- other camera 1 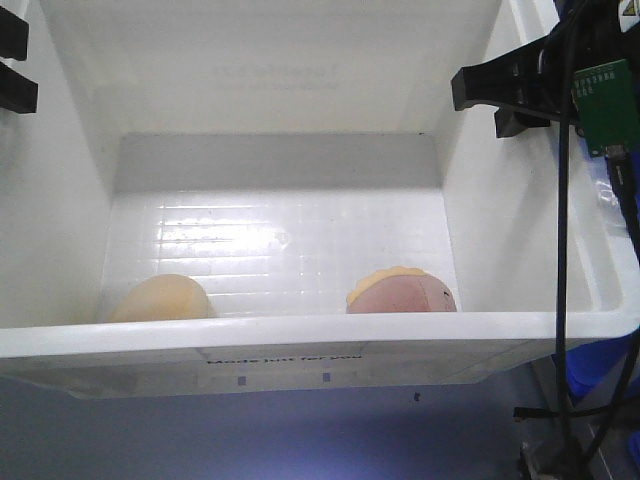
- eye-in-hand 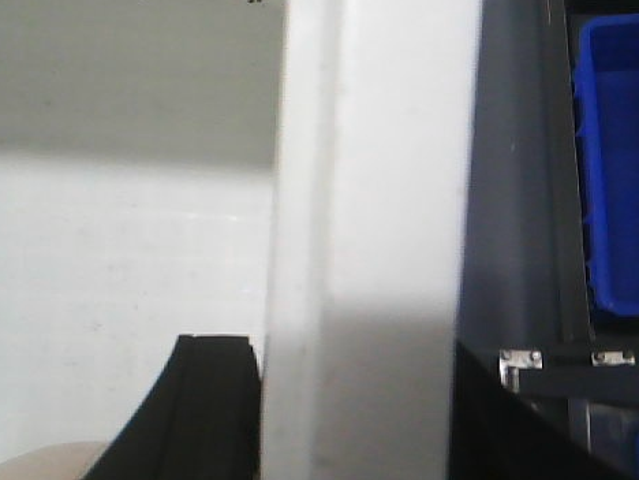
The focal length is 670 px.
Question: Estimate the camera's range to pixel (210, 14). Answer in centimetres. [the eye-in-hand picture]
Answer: Around 28.1 centimeters.

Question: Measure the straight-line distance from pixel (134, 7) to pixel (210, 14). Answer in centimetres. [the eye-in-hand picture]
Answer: About 3.2 centimeters.

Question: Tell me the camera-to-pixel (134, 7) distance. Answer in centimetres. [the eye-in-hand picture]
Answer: 28.1 centimeters from the camera.

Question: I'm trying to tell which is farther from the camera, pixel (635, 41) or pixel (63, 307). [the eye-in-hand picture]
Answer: That would be pixel (635, 41).

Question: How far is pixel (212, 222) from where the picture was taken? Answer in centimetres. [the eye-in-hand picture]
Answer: Maybe 28.1 centimeters.

